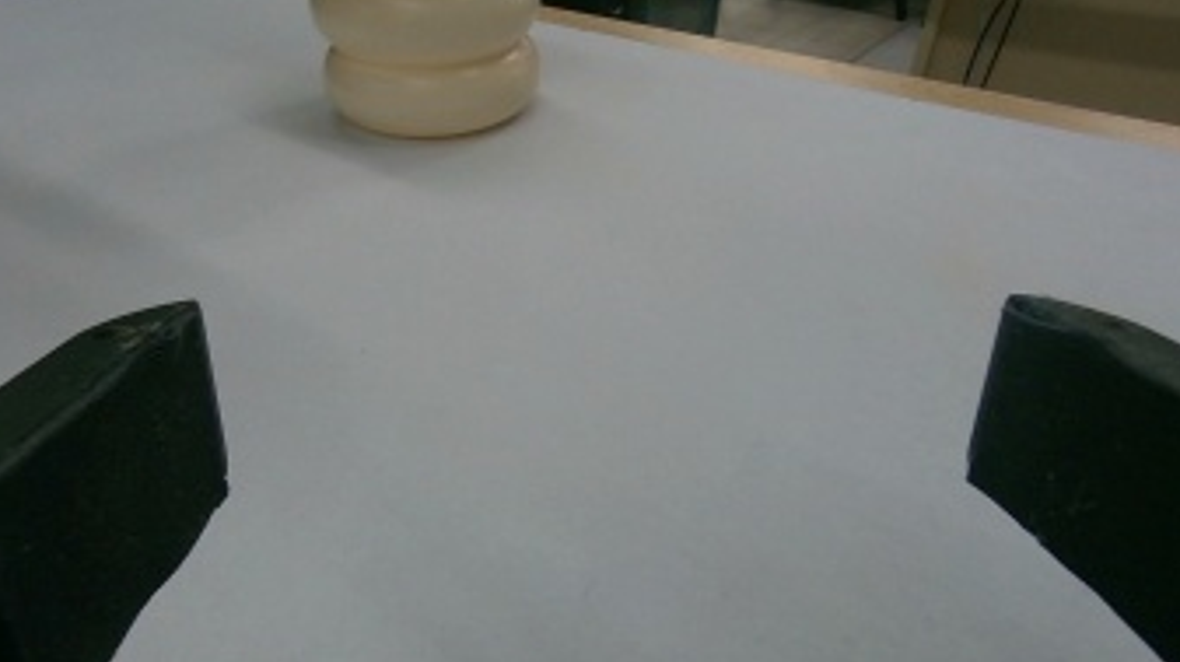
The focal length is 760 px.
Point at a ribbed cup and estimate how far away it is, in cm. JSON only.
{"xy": [418, 29], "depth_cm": 31.1}
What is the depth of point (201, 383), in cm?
8.6
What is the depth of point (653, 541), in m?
0.170
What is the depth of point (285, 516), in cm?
17.7
